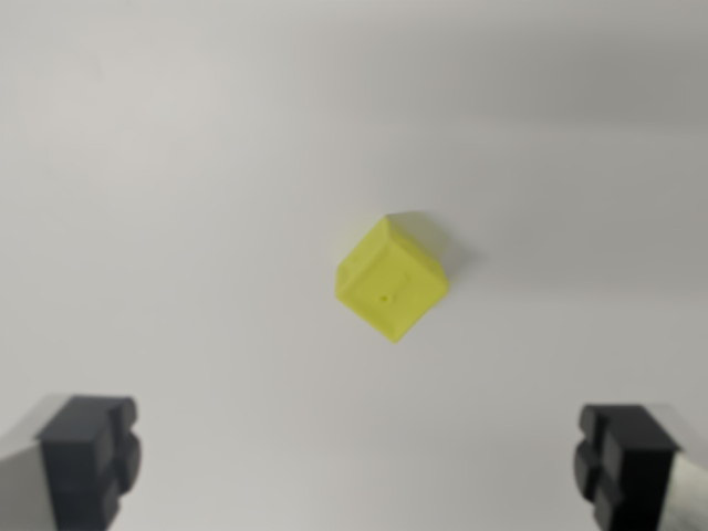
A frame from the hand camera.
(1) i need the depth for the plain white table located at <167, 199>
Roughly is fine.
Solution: Roughly 0.39 m.
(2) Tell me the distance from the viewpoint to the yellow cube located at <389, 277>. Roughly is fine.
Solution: 0.35 m from the camera.
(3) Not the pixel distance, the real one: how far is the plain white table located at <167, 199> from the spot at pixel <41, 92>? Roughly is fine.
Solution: Roughly 0.10 m.
